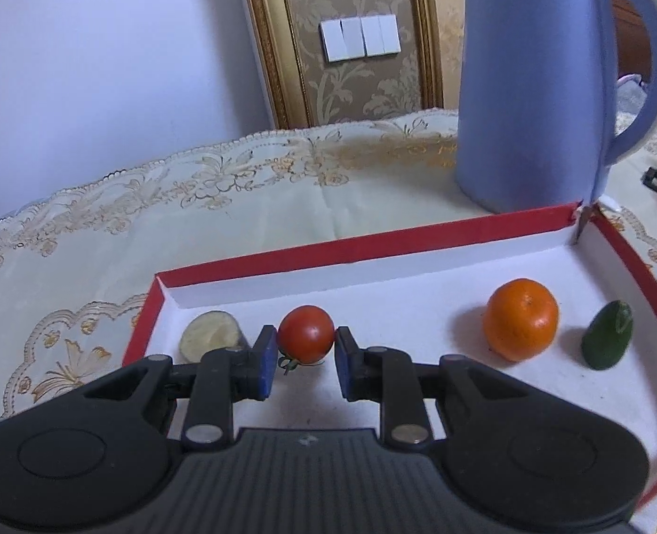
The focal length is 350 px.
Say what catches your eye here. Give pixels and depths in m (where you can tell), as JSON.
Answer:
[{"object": "small red tomato", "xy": [305, 330], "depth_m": 0.141}, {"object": "dark green fruit", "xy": [607, 336]}, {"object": "blue kettle", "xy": [534, 86], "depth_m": 0.196}, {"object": "embroidered tablecloth", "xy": [223, 204], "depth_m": 0.343}, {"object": "red-walled tray", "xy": [364, 244], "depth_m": 0.219}]

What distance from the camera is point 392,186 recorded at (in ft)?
1.073

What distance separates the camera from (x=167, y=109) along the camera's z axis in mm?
678

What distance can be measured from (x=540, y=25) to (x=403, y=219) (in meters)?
0.193

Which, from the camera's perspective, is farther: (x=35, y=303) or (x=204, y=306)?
(x=35, y=303)

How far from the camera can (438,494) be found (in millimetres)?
47

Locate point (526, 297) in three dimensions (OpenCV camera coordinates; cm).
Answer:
(10.2, 1.7, 16.0)

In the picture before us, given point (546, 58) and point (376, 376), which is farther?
point (546, 58)

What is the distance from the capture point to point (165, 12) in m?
0.541

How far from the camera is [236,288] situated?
9.01 inches

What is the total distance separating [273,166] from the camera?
1.295 ft

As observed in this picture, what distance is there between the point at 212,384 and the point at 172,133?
790 mm

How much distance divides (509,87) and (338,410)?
245 millimetres

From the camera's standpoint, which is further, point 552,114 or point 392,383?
point 552,114

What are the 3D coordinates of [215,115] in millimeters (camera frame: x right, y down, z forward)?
(-257, -347, 725)

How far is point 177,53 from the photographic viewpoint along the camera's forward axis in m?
0.609

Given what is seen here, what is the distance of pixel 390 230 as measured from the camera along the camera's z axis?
277mm

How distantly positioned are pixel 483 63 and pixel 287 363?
257 millimetres
